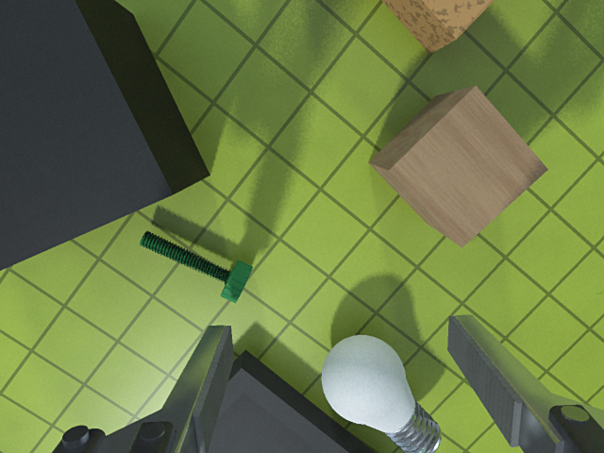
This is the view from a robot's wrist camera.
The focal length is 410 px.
Question: Side offset from my fingertips to pixel [248, 317]? No need to be exact. Don't use digits.
Answer: thirty-two millimetres left

Question: Shift the hand to face the block near [82, 124]: how much over and up or down? No need to be exact. Don't use digits.
Answer: sixty-three millimetres left; sixty-five millimetres up

Question: What's the distance between the gripper's fingertips and the bolt? No need to be exact. Don't use digits.
Answer: fifty-nine millimetres

Question: Gripper fingertips — closer to the block near [459, 163] or the bulb?
Answer: the bulb

Question: What is the two-direction offset between the gripper axis and pixel [550, 95]? No need to be exact. Don't use digits.
Answer: seventy-five millimetres right; seventy-five millimetres up

Question: How much should the claw move across and up or down to aim at pixel [558, 43]? No need to be exact. Don't use digits.
Answer: seventy-five millimetres right; ninety-two millimetres up

